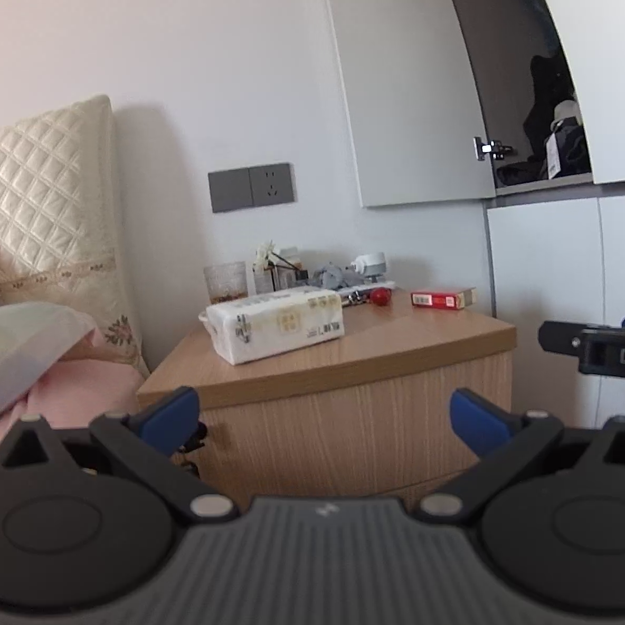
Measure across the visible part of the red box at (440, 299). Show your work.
Actual size ~ 9.6 cm
Edges: (411, 301), (476, 298)
Size in pixels = sqrt((476 - 411)**2 + (301 - 298)**2) = 65 px
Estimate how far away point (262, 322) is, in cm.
40.1
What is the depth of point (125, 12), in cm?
63.8
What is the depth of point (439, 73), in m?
0.816
